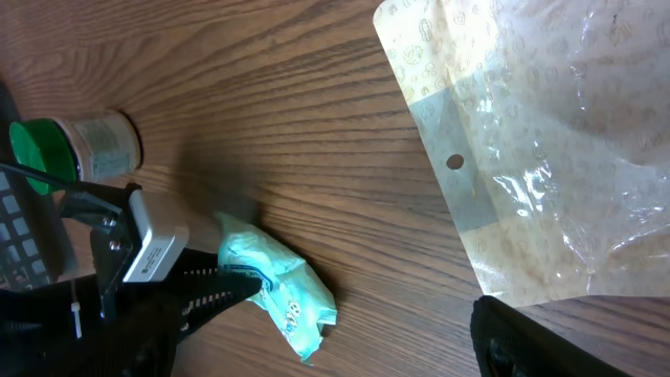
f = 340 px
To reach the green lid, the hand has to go left.
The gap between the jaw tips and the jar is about 31.0 centimetres.
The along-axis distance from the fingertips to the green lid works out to 19.4 centimetres.
